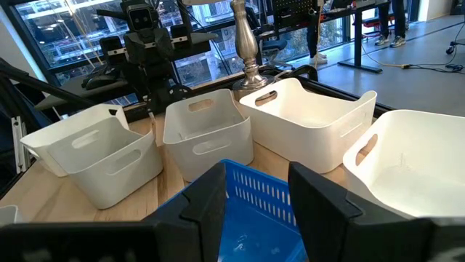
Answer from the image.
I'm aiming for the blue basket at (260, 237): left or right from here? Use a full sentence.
To line up with the blue basket, the gripper must shift right.
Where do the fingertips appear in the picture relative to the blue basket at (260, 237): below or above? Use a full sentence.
In the picture, the fingertips are above the blue basket at (260, 237).
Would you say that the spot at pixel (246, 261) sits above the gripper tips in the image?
No.
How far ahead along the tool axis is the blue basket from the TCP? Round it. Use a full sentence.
Ignoring sideways offset, the blue basket is ahead of the fingertips along the tool axis by 4 inches.
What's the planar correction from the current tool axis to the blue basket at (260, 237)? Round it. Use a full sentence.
In the tool frame, pointing the fingers straight at the blue basket at (260, 237) calls for a shift of 1 inch to the right and 6 inches down.
